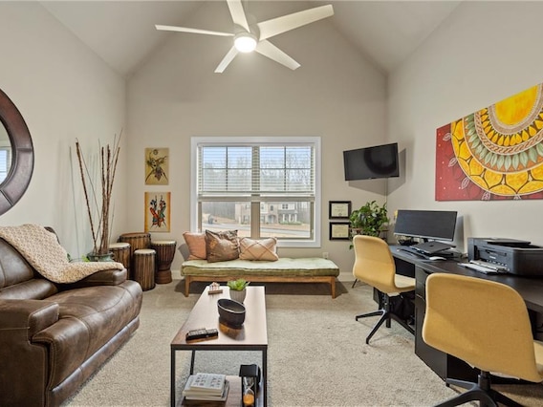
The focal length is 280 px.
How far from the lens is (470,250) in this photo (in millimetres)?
2376

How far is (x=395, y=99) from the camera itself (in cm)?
429

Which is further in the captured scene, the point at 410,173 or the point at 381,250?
the point at 410,173

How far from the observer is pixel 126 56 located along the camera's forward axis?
403 centimetres

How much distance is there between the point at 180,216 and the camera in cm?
447

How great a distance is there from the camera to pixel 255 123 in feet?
14.8

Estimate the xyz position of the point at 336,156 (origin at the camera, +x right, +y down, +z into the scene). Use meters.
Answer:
(1.04, -0.76, 4.57)

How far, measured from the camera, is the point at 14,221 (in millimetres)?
2451

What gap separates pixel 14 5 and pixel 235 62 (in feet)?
8.81

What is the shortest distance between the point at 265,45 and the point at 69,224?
2.96 m

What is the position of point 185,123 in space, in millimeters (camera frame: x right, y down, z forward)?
(-1384, -1283, 4457)

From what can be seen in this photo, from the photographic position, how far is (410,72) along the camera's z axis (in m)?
3.87

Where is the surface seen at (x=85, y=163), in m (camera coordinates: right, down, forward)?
(-2.37, -0.50, 3.47)

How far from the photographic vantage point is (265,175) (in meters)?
4.62

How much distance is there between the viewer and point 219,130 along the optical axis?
14.7 ft

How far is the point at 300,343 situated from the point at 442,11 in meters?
3.70

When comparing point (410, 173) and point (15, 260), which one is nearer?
point (15, 260)

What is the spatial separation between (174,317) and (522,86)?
3732mm

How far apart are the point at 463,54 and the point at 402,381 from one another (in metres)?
3.03

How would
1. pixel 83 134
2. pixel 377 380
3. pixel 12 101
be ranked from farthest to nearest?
pixel 83 134, pixel 12 101, pixel 377 380

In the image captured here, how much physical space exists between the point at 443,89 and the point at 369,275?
2228mm

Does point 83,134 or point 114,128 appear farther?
point 114,128

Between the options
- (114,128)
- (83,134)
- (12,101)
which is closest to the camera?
(12,101)
